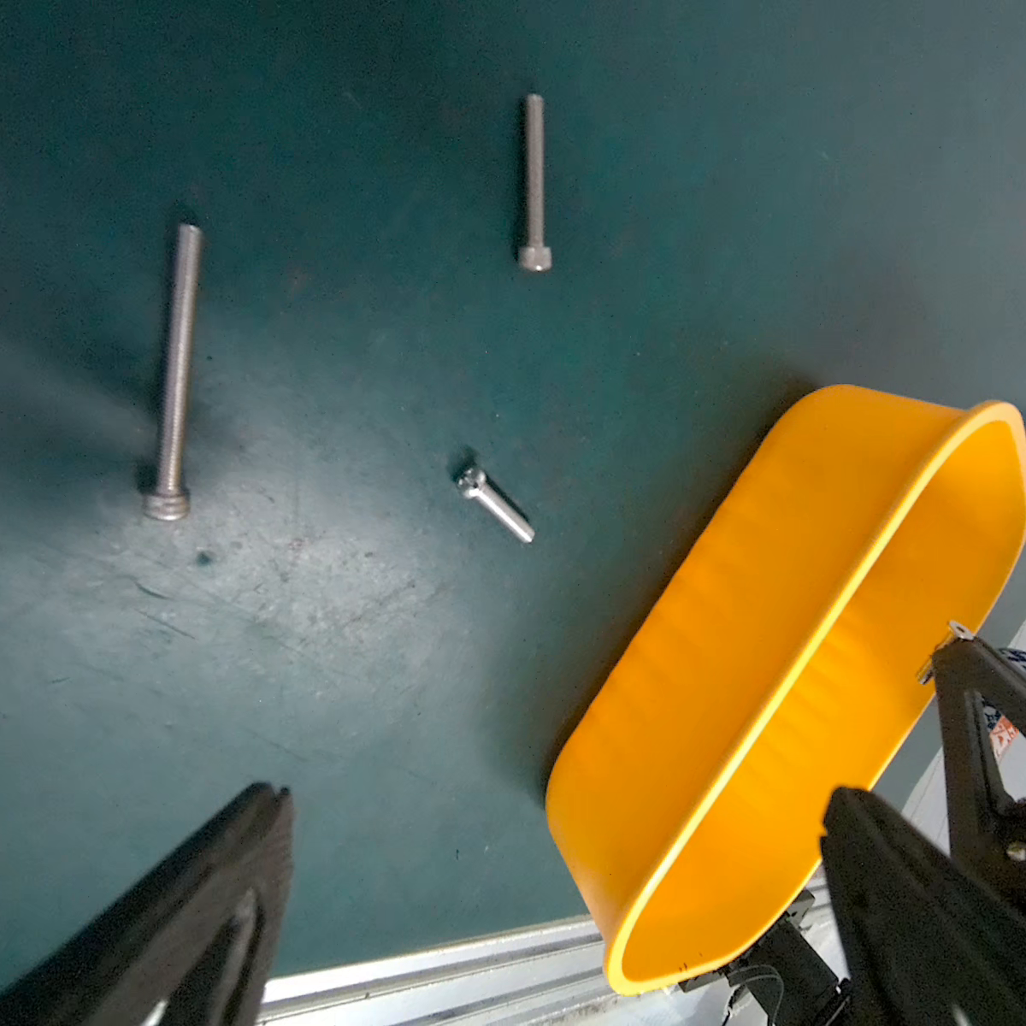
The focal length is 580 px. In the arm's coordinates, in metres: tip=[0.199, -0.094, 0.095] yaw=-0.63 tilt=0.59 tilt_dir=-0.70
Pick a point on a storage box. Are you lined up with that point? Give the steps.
Storage box: at (768, 622)
Spot straight below the gripper: (390, 565)
Gap right in the image ≈ 0.104 m
Gap up in the image ≈ -0.033 m
Image right, in the arm's axes = (cos(yaw), sin(yaw)) = (cos(-0.63), sin(-0.63)) = (0.808, -0.589)
Image up, in the arm's axes = (-sin(yaw), cos(yaw)) = (0.589, 0.808)
Move = gap right · image right + gap up · image up = 0.104 · (0.808, -0.589) + (-0.033) · (0.589, 0.808) = (0.065, -0.088) m
Target = tip + move = (0.199, -0.094) + (0.065, -0.088) = (0.264, -0.182) m
Distance to move = √(0.065² + (-0.088)²) = 0.109 m
Lined up (within 0.02 m)? 0.109 ≥ 0.02, so no
